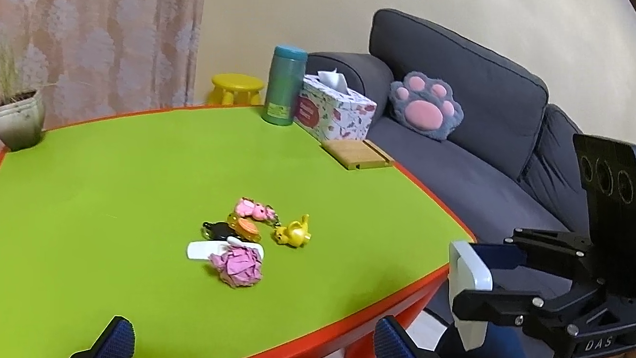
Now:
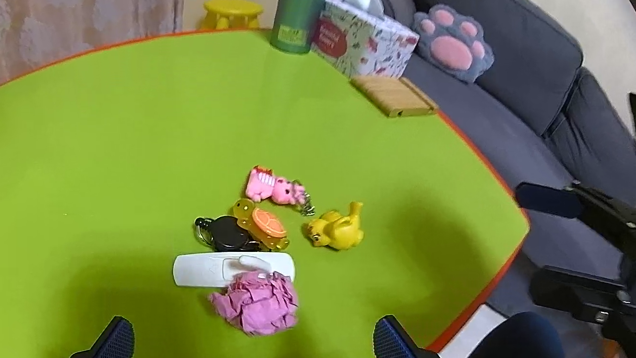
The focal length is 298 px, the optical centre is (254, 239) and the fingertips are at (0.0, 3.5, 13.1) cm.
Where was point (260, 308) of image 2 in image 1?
[237, 260]
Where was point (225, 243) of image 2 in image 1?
[220, 236]
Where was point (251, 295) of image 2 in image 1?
[233, 252]
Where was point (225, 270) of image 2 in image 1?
[220, 251]
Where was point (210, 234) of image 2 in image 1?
[212, 231]
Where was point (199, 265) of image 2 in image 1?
[204, 247]
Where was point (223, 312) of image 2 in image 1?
[217, 265]
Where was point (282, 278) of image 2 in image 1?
[253, 249]
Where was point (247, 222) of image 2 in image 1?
[234, 225]
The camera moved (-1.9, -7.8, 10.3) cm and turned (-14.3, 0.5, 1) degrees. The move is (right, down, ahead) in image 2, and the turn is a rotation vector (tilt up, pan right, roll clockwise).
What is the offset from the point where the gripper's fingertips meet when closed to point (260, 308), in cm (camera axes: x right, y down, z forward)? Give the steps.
Match in image 1: (237, 260)
Lens distortion: small
Without the rotation = (237, 260) rotated by (14.3, -0.5, -1) degrees = (234, 185)
Parallax in y = 185 - 308 = -123 px
Pixels from centre = 185 - 239 = -54 px
Depth = (focal length * move down - pixels from centre * move ahead) / parallax = (298 * (-7.8) - (-54) * 10.3) / (-123) = (-2324.4 - (-556.2)) / (-123) = -1768.2 / (-123) = 14.4 cm
Right of the camera = (x - centre x) * depth / focal length = (260 - 254) * 14.4 / 298 = 0.3 cm
Down from the camera = (y - centre y) * depth / focal length = (308 - 239) * 14.4 / 298 = 3.3 cm
From the fingertips = (right, down, depth) - fingertips = (0.3, 3.3, 14.4) - (0.0, 3.5, 13.1) = (0.3, -0.2, 1.3) cm
Is that point where the fingertips would close? maybe
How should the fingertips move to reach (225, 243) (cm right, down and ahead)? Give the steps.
Match in image 1: (220, 236)
Lens distortion: small
Without the rotation = (220, 236) rotated by (14.3, -0.5, -1) degrees = (215, 160)
Parallax in y = 160 - 243 = -83 px
Pixels from centre = 160 - 239 = -79 px
Depth = (focal length * move down - pixels from centre * move ahead) / parallax = (298 * (-7.8) - (-79) * 10.3) / (-83) = (-2324.4 - (-813.7)) / (-83) = -1510.7 / (-83) = 18.2 cm
Right of the camera = (x - centre x) * depth / focal length = (225 - 254) * 18.2 / 298 = -1.8 cm
Down from the camera = (y - centre y) * depth / focal length = (243 - 239) * 18.2 / 298 = 0.2 cm
From the fingertips = (right, down, depth) - fingertips = (-1.8, 0.2, 18.2) - (0.0, 3.5, 13.1) = (-1.8, -3.3, 5.1) cm
Is that point where the fingertips would close? no
